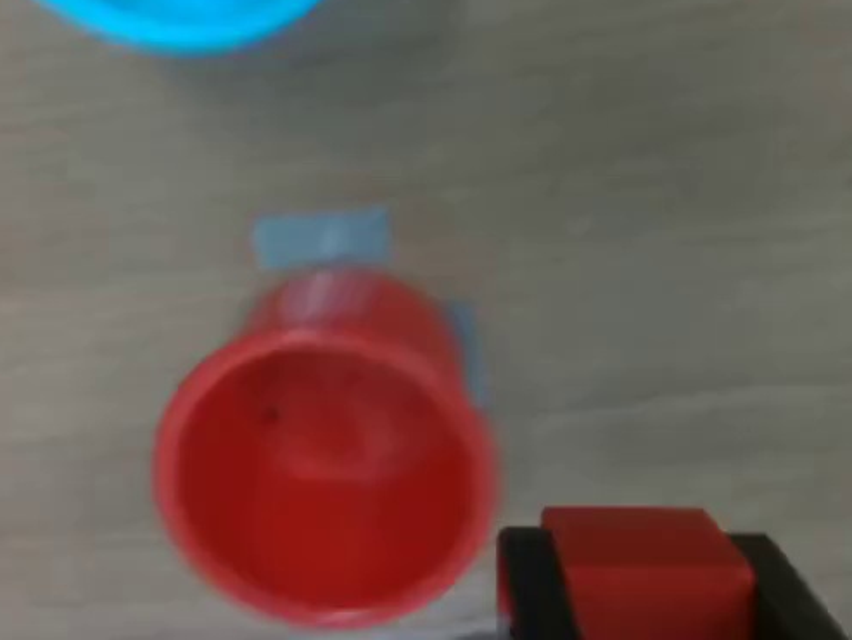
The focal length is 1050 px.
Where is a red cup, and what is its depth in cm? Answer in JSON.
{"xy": [325, 466], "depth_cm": 36.0}
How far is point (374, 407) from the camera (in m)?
0.35
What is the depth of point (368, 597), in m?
0.30
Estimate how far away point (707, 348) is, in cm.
35.5
